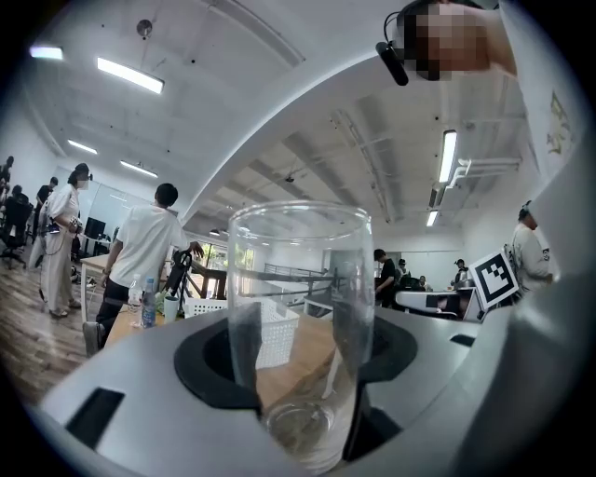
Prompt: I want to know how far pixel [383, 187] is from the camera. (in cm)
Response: The camera is 330.4 cm from pixel [383, 187].

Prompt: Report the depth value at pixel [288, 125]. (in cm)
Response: It's about 89.7 cm away.

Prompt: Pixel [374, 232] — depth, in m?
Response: Estimated at 5.648 m.

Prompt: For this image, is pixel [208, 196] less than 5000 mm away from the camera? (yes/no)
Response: Yes

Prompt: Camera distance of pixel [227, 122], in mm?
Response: Around 2183 mm.

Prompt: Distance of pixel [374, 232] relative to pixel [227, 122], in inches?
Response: ~247.5 in

